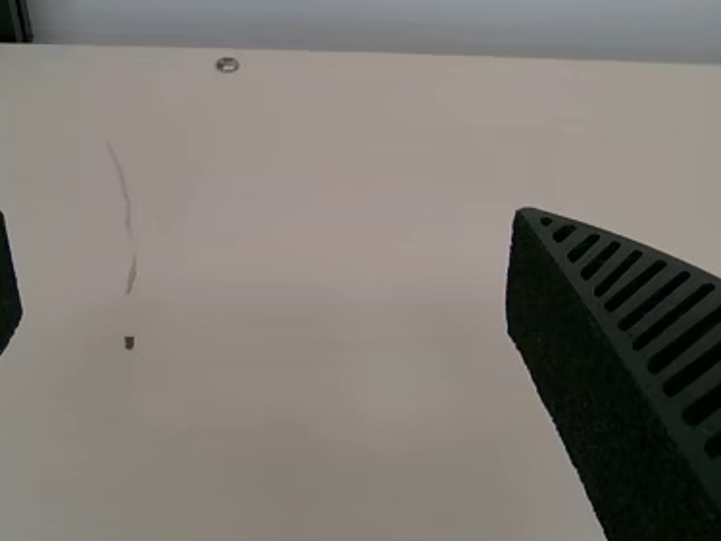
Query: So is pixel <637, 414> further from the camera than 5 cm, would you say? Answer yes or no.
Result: yes
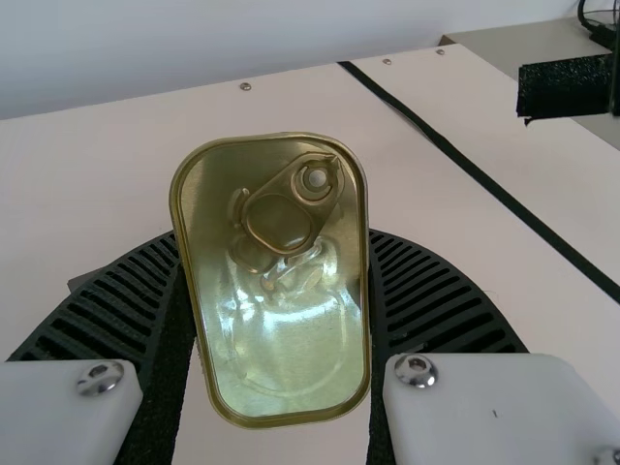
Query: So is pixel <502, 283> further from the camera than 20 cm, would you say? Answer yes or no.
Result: yes
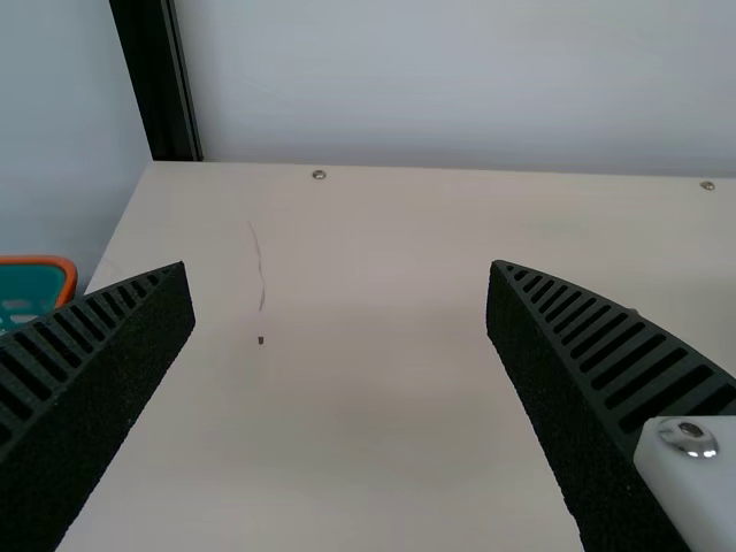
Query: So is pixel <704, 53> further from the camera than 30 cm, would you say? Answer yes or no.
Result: yes
